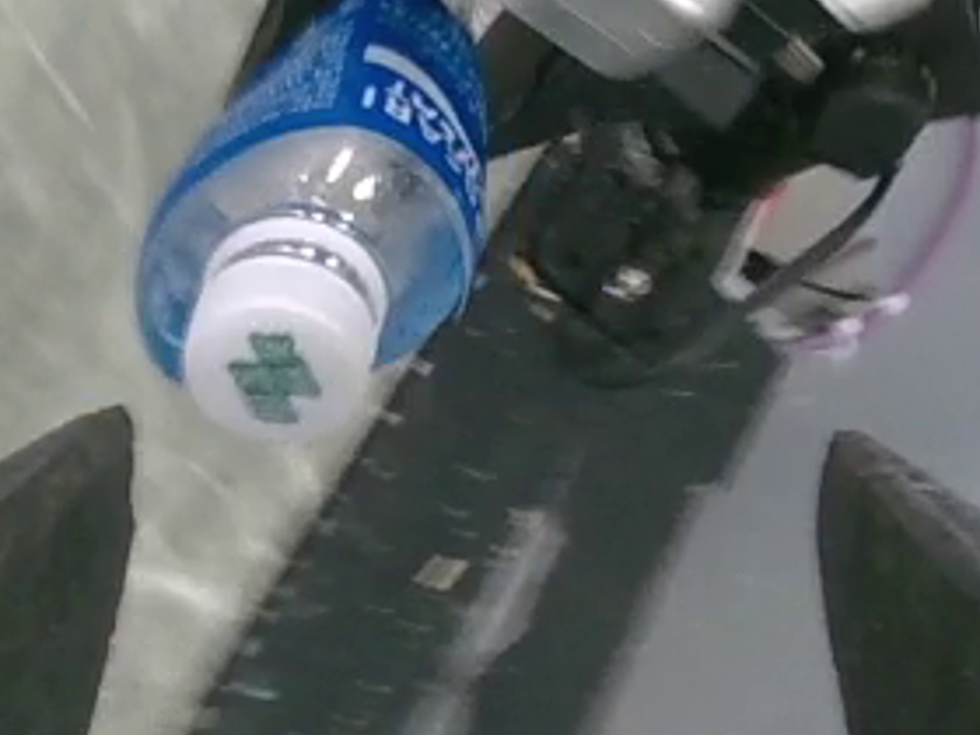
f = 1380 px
will need to grip the blue-labelled bottle, how wide is it
Report lengths in centimeters. Answer: I'd put it at 5.7 centimetres.
Is the white cap at (281, 334)'s width under 6.1 centimetres? Answer: yes
What's the z-distance of the white cap at (281, 334) from the camera in centimeters? Answer: Looks like 21.2 centimetres.
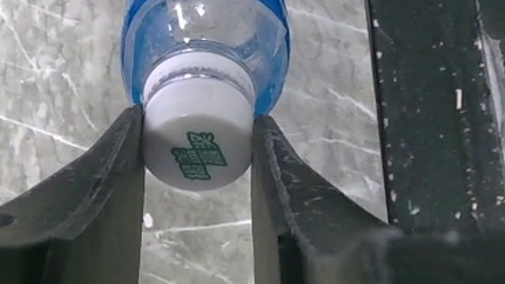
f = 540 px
What's the z-distance of the white cap at (198, 94) from the camera in centimeters? Answer: Looks like 13.3 centimetres.
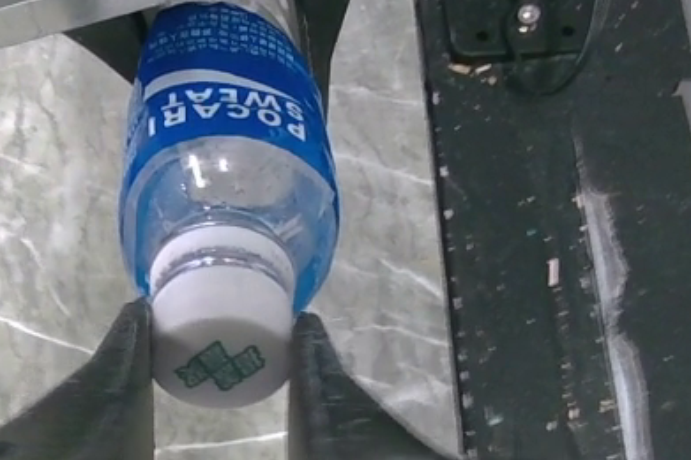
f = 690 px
What's the z-distance of the white cap at (223, 315) from the camera in centimeters? Answer: Looks like 12.8 centimetres.
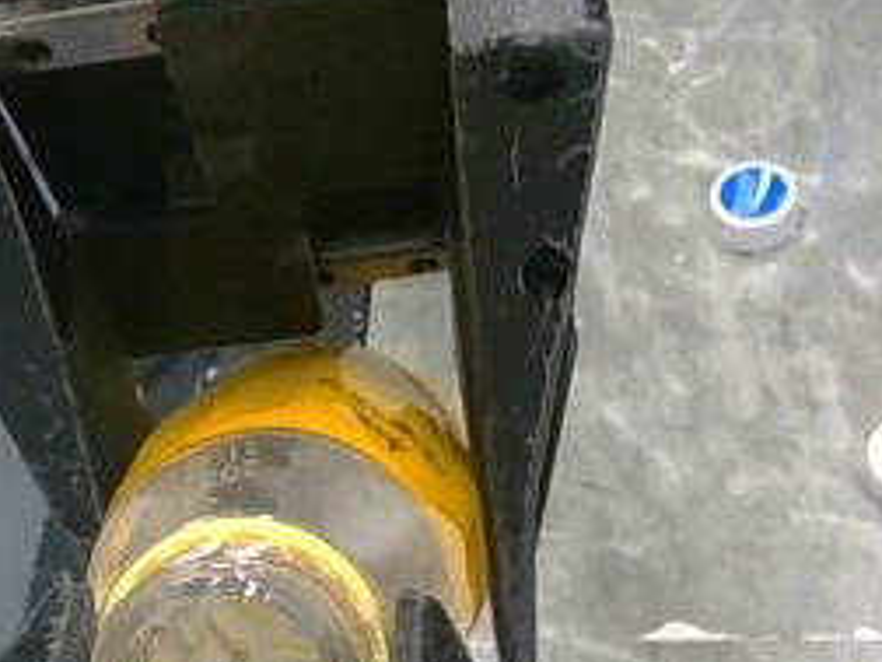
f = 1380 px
What's the z-distance of the bottle at (299, 499) from the camera in centimeters? Answer: Looks like 15.7 centimetres.
